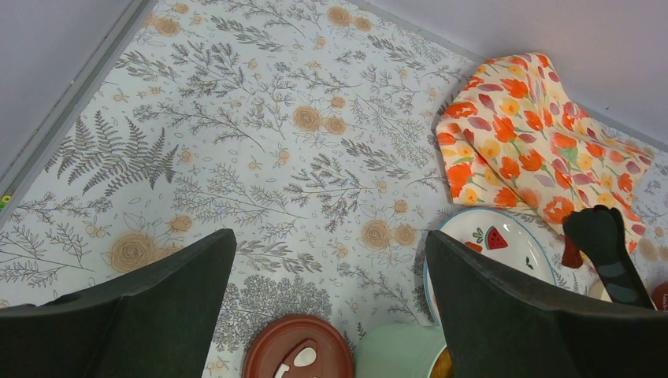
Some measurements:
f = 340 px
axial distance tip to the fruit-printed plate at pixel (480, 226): 18.9 cm
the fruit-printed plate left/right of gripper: right
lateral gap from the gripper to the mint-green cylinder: 5.8 cm right
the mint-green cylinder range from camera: 30.4 cm
